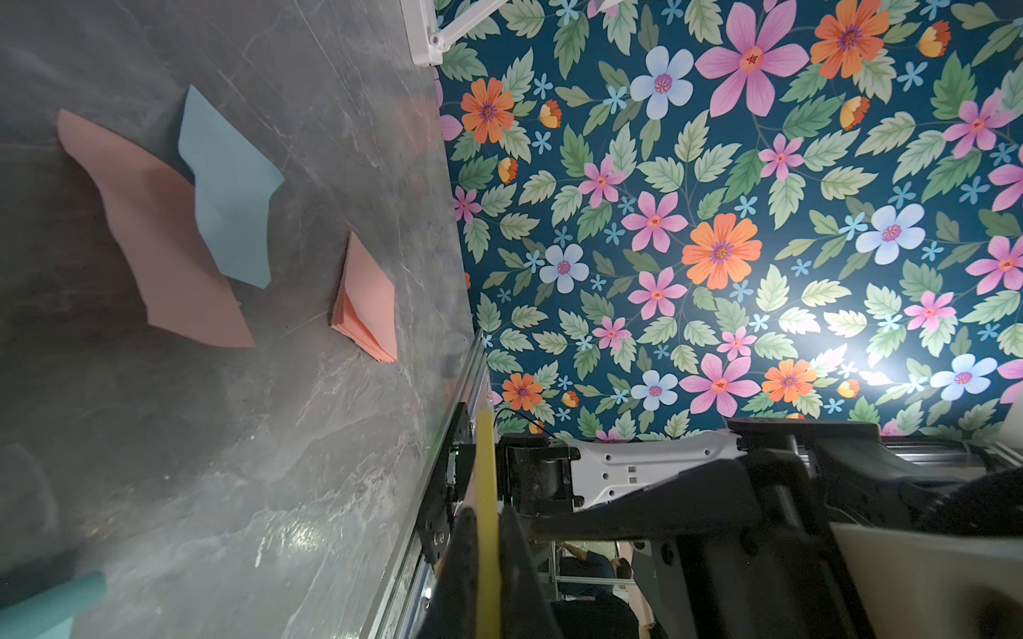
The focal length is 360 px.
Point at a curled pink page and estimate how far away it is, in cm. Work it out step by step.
Location: (186, 291)
Edge pixels: (120, 246), (193, 210)
Apparent span = √((193 − 120)² + (246 − 210)²) = 81 px
True span ≈ 3.0 cm
Distance = focal length × true span ÷ apparent span = 360 × 3.0 ÷ 81 = 13.3 cm
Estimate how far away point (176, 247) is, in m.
0.14
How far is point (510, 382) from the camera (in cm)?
79.4
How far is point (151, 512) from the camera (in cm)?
12.9
